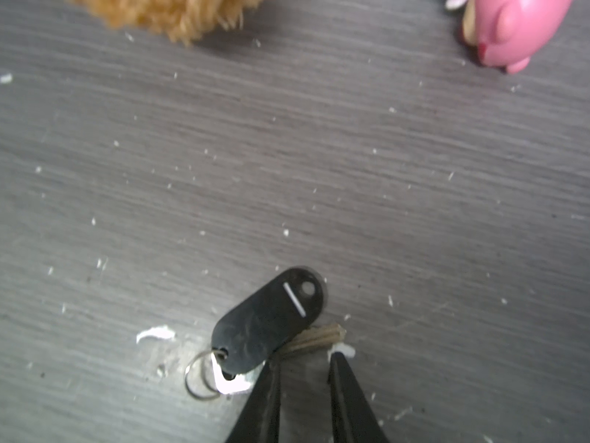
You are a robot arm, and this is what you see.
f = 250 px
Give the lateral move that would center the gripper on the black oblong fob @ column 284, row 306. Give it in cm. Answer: left: 0.8
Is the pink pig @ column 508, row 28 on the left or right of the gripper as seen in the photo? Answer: right
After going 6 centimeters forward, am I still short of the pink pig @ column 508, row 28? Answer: nope
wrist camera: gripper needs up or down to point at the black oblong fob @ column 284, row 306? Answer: up
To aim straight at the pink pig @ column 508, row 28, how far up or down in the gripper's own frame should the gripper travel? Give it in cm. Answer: up: 10.6
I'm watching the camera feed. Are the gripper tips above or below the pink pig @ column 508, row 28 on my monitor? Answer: below
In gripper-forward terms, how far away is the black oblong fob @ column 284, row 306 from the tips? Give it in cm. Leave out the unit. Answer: 1.1
